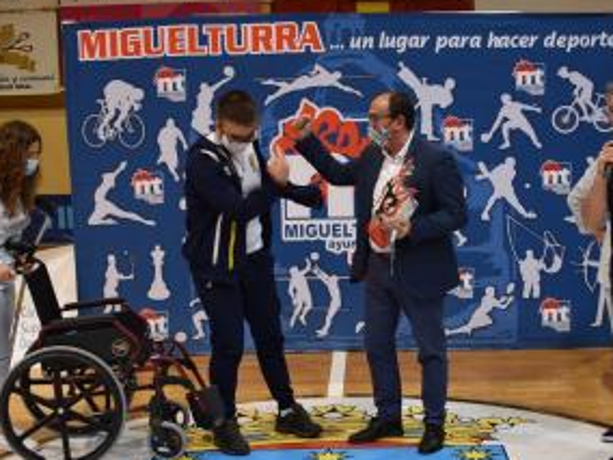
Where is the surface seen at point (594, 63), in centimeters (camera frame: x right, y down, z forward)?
(163, -94, 639)

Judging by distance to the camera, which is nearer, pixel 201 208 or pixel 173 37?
pixel 201 208

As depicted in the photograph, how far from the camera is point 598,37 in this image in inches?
251

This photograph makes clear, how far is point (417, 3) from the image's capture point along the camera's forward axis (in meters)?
12.4

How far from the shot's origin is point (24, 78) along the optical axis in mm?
13077

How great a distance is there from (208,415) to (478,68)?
2834mm

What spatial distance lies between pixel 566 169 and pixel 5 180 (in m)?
3.24

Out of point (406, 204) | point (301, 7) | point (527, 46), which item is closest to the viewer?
point (406, 204)

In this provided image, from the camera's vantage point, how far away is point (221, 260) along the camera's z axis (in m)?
4.58

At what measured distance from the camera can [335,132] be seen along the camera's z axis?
645 centimetres

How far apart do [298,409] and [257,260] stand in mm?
727

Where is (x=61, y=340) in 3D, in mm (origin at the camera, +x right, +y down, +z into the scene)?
(-949, 429, 4485)

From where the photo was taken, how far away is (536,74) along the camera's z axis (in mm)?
6420

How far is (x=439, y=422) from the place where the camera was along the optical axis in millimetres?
4659

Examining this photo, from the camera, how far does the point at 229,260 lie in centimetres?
459

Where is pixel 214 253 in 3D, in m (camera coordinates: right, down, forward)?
(-0.36, 0.10, 4.58)

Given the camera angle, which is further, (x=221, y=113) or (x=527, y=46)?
(x=527, y=46)

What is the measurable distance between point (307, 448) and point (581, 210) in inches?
59.4

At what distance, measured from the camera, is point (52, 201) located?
12.0m

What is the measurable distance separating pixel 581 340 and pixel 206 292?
277 cm

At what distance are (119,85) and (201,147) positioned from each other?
215 cm

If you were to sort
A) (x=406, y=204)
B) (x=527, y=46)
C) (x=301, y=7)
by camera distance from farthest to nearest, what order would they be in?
1. (x=301, y=7)
2. (x=527, y=46)
3. (x=406, y=204)
